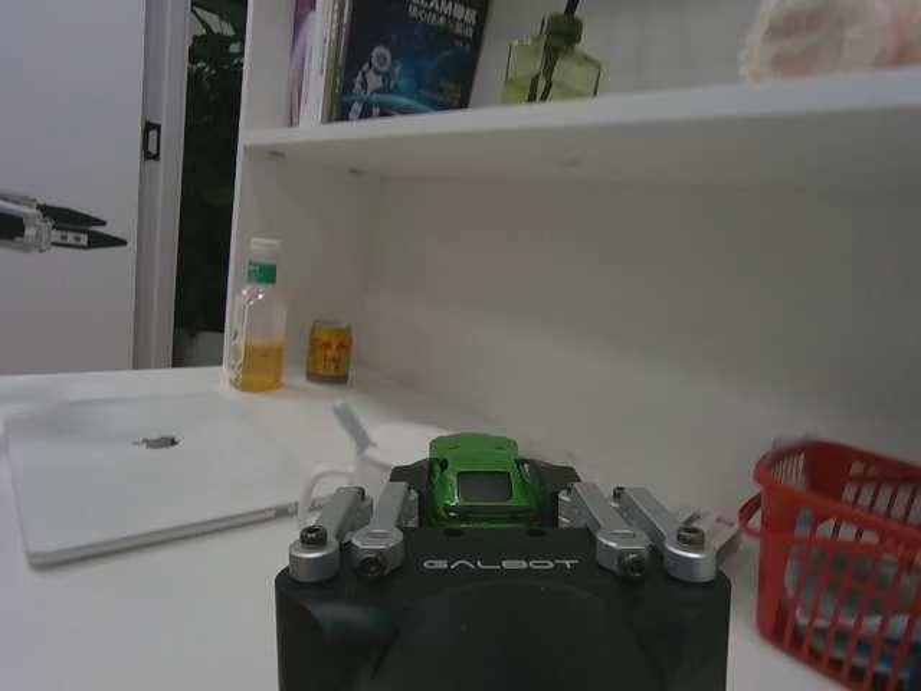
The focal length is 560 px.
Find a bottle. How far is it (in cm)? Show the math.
Location: (261, 313)
Edges: (255, 391), (262, 240)
Span in pixels = √((262 − 255)² + (391 − 240)²) = 151 px
Actual span ≈ 20.4 cm
Distance from the camera = focal length × actual span / span in pixels = 560 × 20.4 / 151 = 75.7 cm
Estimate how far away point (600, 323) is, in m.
0.659
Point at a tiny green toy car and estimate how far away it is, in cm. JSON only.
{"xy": [484, 488], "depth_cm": 18.2}
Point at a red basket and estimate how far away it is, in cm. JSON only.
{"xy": [839, 569], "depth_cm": 33.8}
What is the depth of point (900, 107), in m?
0.267
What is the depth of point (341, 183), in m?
0.914
